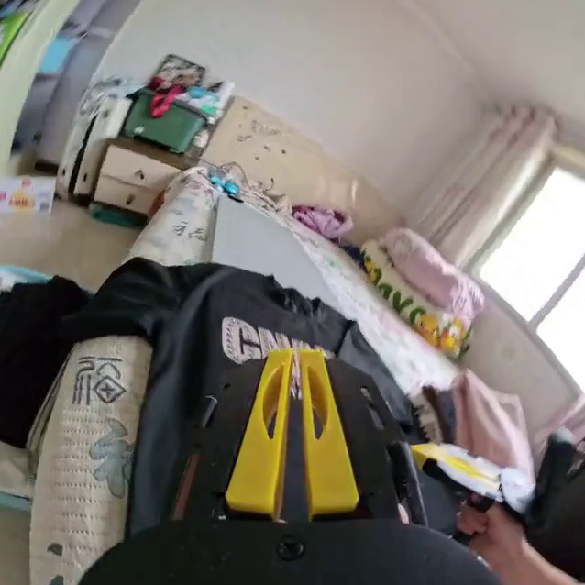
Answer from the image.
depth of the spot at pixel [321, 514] Maybe 5.0 cm.
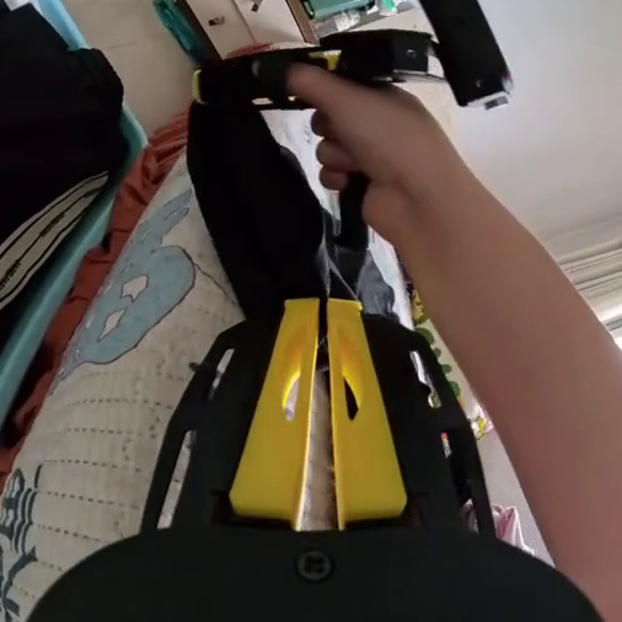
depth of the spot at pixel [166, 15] Maybe 106.3 cm.
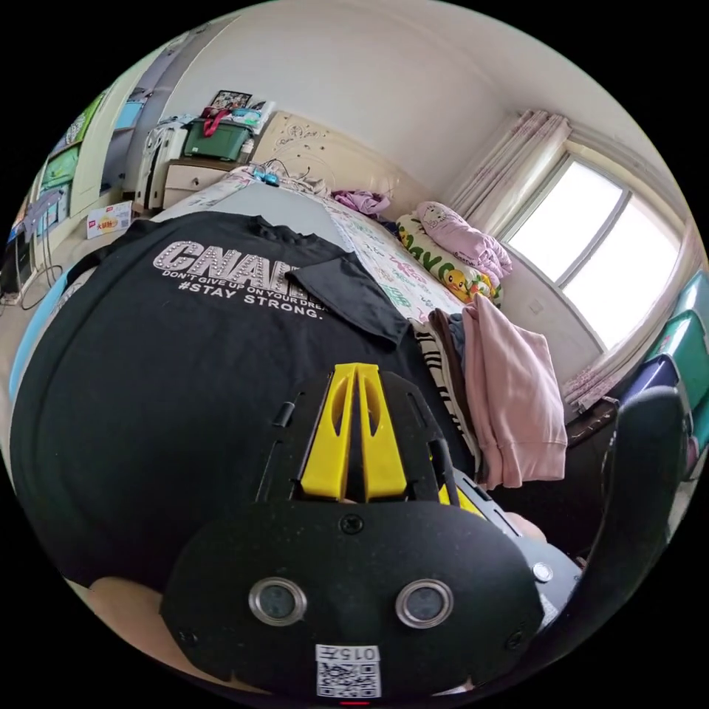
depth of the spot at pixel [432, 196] Maybe 193.1 cm.
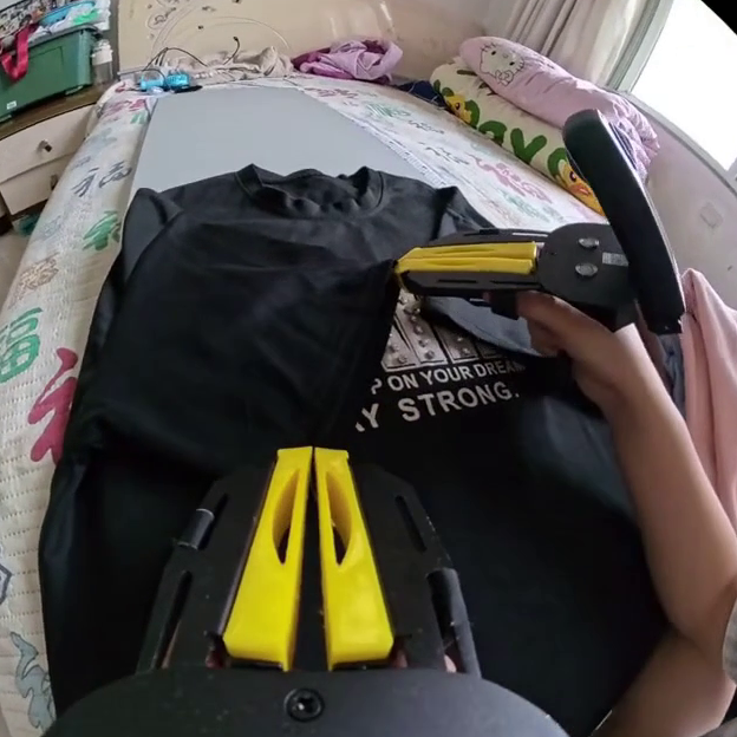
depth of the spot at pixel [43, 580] Maybe 10.4 cm.
